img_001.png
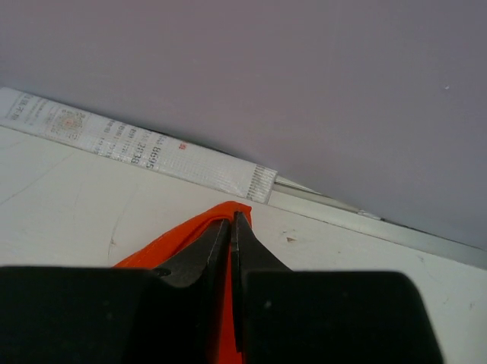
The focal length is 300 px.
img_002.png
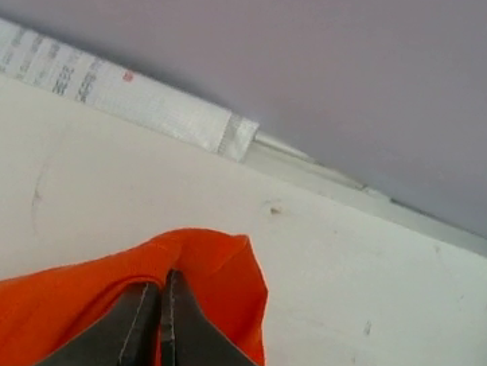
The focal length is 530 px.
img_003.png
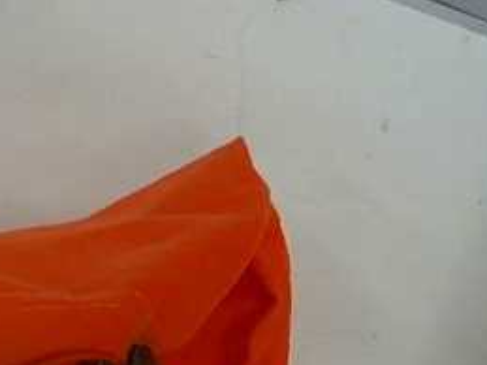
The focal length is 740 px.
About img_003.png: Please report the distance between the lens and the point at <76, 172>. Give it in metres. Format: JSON {"result_m": 0.326}
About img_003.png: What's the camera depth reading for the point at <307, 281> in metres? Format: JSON {"result_m": 0.333}
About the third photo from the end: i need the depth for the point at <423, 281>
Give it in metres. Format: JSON {"result_m": 0.208}
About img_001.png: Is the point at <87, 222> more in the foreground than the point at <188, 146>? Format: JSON {"result": true}
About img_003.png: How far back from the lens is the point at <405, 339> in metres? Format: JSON {"result_m": 0.334}
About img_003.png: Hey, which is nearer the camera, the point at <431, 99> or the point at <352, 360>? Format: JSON {"result": "point at <352, 360>"}
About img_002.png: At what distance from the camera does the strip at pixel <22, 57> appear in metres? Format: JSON {"result_m": 0.332}
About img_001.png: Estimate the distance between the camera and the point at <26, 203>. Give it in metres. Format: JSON {"result_m": 0.238}
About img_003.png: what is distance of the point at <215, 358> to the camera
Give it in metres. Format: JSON {"result_m": 0.309}
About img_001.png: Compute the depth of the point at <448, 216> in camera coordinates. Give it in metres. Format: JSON {"result_m": 0.223}
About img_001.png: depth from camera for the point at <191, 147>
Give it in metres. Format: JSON {"result_m": 0.273}
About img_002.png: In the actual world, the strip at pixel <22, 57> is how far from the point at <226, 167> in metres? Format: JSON {"result_m": 0.152}
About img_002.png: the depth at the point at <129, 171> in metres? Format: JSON {"result_m": 0.299}
